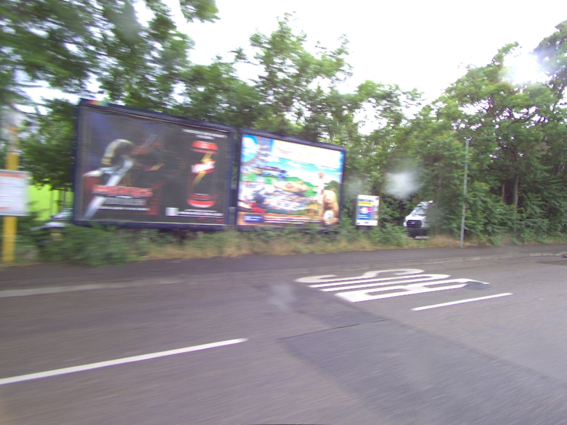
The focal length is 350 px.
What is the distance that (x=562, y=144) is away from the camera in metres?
15.5

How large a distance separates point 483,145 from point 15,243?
15.2 metres

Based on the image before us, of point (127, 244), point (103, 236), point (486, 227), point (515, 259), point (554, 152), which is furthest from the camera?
point (554, 152)

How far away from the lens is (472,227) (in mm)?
14644

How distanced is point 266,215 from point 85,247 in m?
4.77

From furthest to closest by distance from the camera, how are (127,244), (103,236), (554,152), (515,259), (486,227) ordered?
(554,152)
(486,227)
(515,259)
(127,244)
(103,236)

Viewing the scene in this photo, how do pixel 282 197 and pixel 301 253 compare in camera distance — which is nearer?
pixel 301 253

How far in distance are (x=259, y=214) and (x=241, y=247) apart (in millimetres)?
1166

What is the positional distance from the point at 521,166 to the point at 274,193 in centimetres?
1534

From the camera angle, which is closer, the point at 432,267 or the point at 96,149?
the point at 96,149

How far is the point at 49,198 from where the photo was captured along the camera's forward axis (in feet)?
75.3

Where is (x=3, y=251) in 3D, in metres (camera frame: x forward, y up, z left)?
(7.17, -0.77, 5.67)

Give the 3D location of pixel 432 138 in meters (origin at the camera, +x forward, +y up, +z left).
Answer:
(13.94, 2.85, -5.98)

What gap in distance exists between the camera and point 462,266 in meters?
9.85

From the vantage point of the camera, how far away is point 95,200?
27.3 ft

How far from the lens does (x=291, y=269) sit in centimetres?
827

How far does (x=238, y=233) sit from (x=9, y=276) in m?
5.26

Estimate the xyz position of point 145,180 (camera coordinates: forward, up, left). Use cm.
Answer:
(881, 77, 345)

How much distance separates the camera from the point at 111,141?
27.5 ft

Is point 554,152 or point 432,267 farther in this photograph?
point 554,152

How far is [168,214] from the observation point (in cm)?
913

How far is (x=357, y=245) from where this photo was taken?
1155 cm

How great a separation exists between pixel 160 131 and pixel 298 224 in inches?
182
